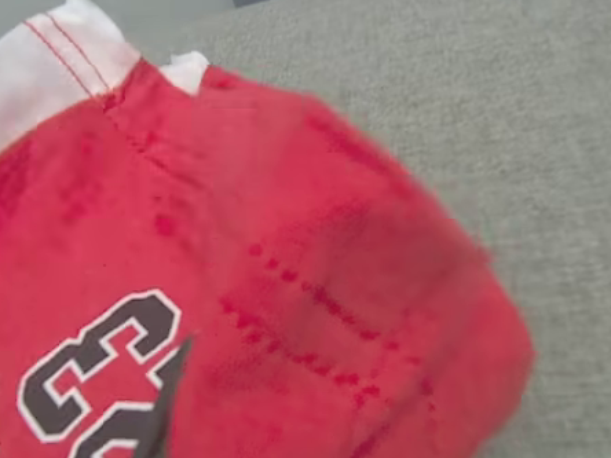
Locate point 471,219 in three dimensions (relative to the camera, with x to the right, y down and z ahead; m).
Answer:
(0.029, -0.001, 0.126)

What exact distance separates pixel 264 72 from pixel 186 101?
0.03m

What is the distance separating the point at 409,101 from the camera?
15.1cm

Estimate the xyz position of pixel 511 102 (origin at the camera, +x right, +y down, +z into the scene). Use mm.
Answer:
(40, -25, 143)

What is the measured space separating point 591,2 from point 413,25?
0.04 m

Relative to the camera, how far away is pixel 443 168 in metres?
0.14

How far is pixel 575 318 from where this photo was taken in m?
0.11

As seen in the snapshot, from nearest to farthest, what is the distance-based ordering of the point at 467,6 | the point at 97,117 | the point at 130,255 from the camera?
the point at 130,255, the point at 97,117, the point at 467,6

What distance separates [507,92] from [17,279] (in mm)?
104

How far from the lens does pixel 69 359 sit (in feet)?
0.36

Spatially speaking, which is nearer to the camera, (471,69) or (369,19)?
(471,69)

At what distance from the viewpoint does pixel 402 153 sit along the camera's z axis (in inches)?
5.55

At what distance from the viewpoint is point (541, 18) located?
0.16m

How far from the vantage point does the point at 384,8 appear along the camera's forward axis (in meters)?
0.18

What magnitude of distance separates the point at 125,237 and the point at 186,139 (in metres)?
0.03

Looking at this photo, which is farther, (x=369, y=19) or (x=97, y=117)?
(x=369, y=19)

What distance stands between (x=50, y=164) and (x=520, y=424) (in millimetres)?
103

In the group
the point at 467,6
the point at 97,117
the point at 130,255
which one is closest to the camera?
the point at 130,255

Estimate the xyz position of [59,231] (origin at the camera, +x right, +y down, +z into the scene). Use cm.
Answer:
(-4.9, 0.0, 13.1)

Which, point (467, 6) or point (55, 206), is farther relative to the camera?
point (467, 6)

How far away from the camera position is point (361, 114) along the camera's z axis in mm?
152

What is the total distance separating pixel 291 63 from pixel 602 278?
9.2 cm

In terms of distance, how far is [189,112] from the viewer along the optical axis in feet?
0.47
